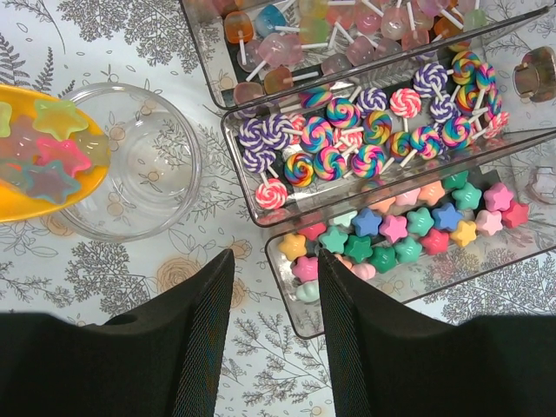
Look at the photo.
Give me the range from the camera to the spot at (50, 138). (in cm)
14.5 centimeters
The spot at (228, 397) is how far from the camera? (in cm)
30.2 centimeters
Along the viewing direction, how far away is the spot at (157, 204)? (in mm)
275 millimeters
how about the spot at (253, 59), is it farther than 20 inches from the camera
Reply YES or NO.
NO
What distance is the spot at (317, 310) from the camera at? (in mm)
296 millimeters
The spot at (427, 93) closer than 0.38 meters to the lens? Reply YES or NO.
YES
